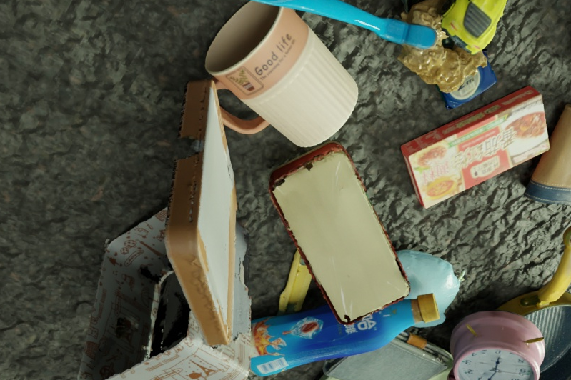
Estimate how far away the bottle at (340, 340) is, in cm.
72.6
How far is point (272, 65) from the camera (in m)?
0.519
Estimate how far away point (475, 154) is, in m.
0.681
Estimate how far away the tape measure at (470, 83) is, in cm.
63.7
